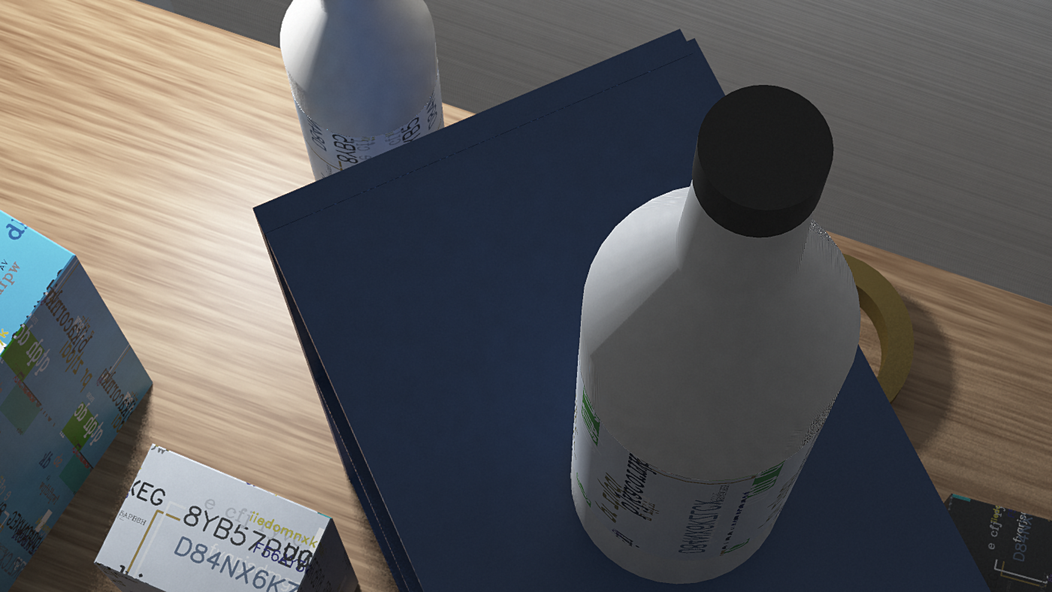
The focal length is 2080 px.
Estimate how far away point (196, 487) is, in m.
0.980
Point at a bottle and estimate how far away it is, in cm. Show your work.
Location: (712, 346)
Opposite edges: (589, 272), (838, 392)
Span in pixels = sqrt((838 - 589)**2 + (392 - 272)**2) = 276 px
Real span ~ 7.4 cm
Depth = focal length * real span / span in pixels = 2080 * 7.4 / 276 = 55.8 cm
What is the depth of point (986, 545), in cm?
106.0
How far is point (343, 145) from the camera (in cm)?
105.6
